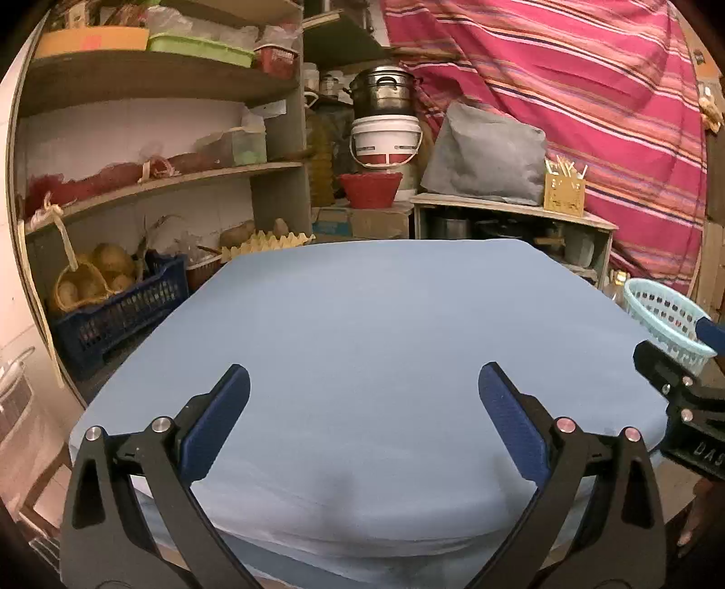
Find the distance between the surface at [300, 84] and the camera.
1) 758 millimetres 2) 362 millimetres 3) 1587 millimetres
1
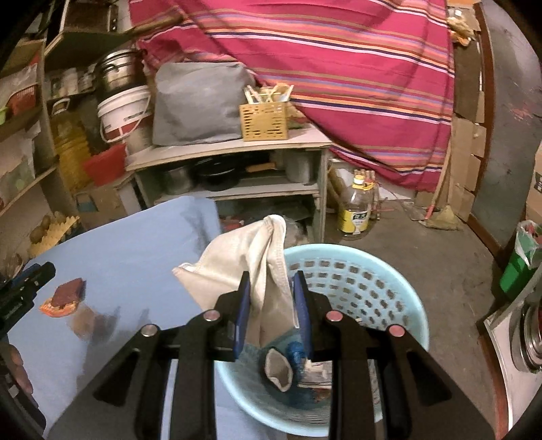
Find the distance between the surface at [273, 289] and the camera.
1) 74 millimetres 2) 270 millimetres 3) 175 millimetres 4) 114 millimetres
4
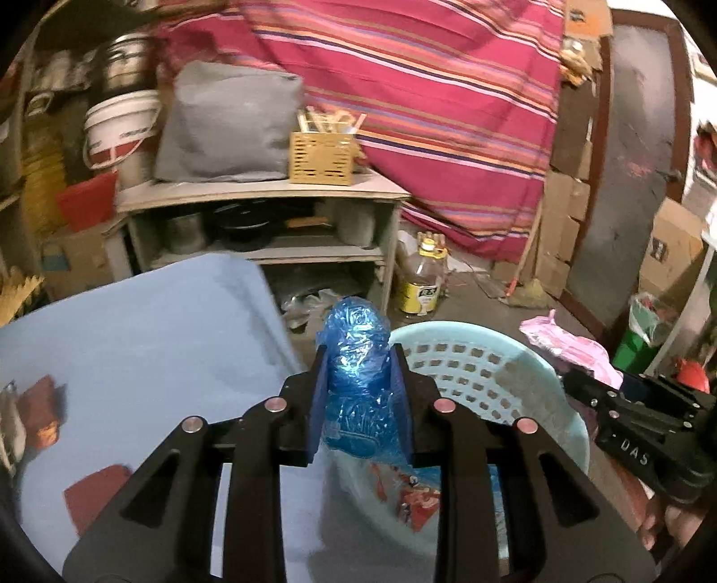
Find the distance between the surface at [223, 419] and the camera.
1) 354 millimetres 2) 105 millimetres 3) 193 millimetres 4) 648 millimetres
3
